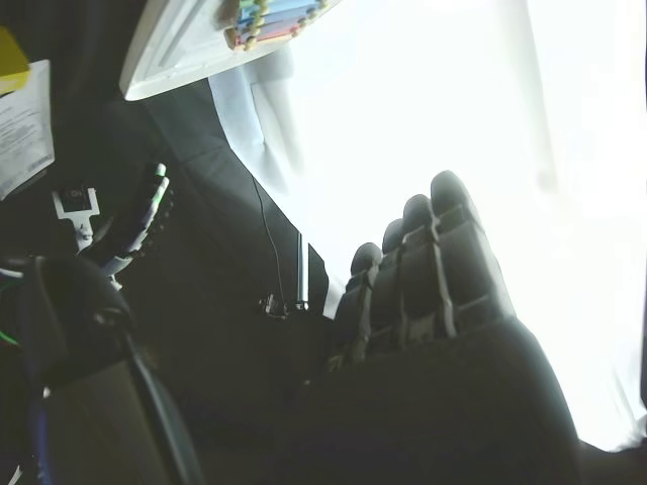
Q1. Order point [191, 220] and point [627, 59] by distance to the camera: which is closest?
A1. Point [627, 59]

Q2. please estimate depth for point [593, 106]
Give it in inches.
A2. 12.0 inches

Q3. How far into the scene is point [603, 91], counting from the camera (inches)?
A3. 11.7 inches

